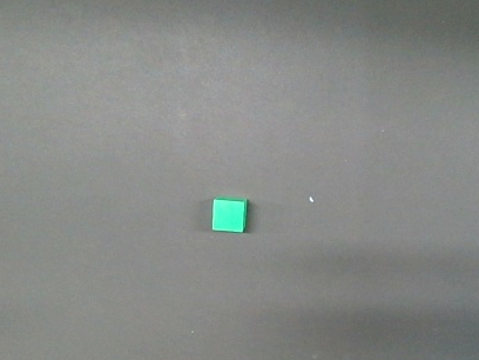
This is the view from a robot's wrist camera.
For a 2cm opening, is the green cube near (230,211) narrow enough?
no
